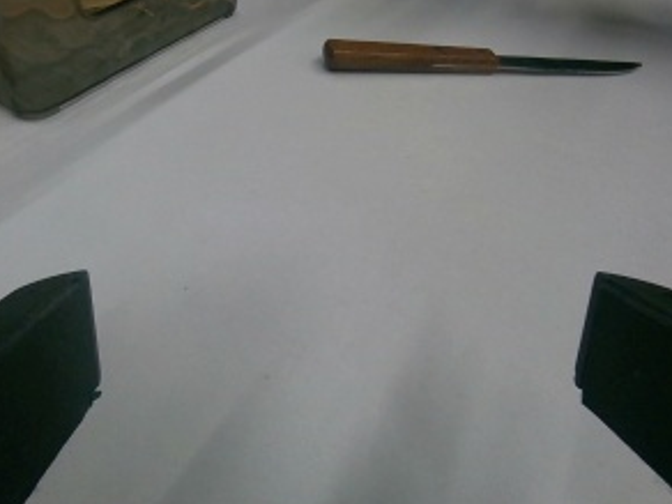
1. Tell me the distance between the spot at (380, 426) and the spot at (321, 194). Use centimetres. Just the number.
9.4
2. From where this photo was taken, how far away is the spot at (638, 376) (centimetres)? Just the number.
8.0
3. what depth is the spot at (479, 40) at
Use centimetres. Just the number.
32.0
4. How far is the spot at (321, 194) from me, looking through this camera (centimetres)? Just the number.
19.8
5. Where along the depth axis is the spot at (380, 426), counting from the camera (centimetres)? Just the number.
13.9
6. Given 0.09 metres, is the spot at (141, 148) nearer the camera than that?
no
